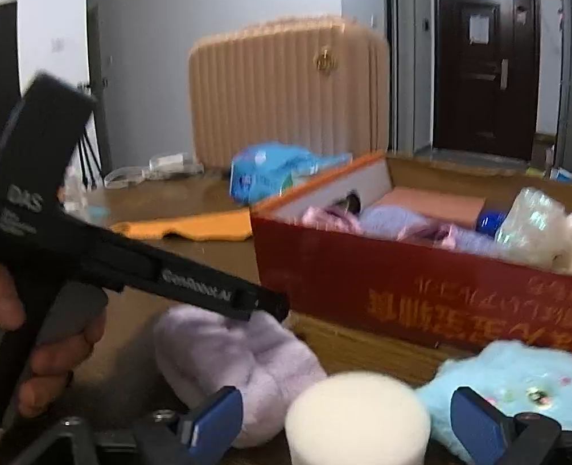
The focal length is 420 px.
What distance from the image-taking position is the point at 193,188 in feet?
2.134

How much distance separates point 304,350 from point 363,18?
3.207 meters

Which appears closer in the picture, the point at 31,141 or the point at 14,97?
the point at 31,141

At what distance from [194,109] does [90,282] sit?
537 millimetres

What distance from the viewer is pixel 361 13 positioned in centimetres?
281.9

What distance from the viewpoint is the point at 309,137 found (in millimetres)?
585

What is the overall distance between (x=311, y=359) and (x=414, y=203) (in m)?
0.251

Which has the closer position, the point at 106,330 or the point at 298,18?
the point at 106,330

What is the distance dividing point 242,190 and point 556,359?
0.436 meters

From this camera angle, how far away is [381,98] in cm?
59.9

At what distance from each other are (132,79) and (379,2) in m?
2.357

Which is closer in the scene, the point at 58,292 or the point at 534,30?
the point at 58,292

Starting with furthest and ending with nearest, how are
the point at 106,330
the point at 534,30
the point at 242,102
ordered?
1. the point at 534,30
2. the point at 242,102
3. the point at 106,330

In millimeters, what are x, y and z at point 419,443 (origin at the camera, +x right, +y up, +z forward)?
(49, -80, 141)

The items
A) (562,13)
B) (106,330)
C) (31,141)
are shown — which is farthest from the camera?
(562,13)

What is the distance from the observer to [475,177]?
40.2cm

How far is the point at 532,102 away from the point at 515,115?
25.3 centimetres

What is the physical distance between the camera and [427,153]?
173.38 inches

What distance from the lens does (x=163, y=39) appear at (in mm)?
3412

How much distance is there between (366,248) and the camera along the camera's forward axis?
23.8 centimetres

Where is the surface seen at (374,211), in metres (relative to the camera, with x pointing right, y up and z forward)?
(0.076, 0.019, 0.362)

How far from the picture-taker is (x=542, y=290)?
184 mm

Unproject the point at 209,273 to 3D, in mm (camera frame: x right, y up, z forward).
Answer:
(-36, -18, 193)
